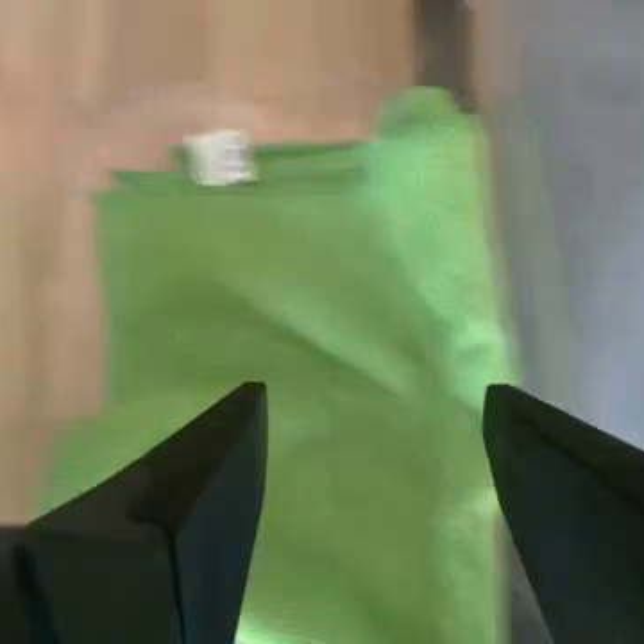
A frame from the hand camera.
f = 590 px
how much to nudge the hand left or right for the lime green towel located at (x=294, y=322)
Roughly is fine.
left: 0.02 metres
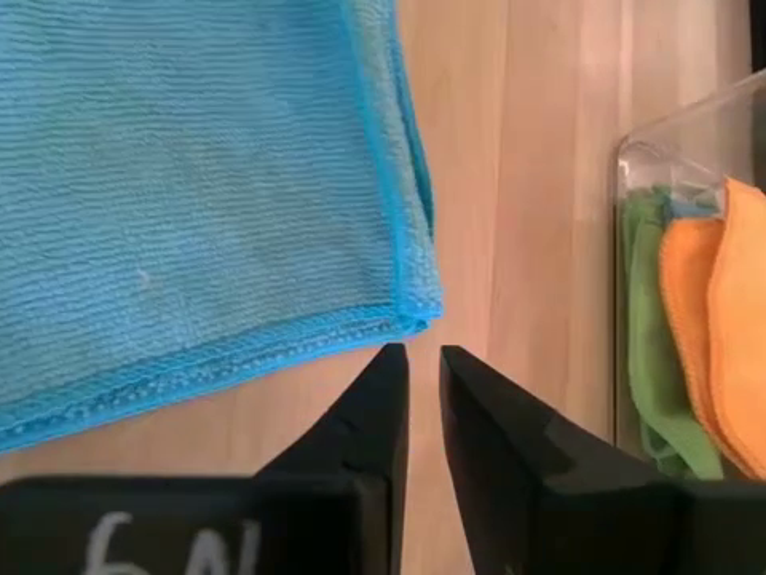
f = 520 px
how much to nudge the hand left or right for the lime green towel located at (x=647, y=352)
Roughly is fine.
right: 0.12 metres
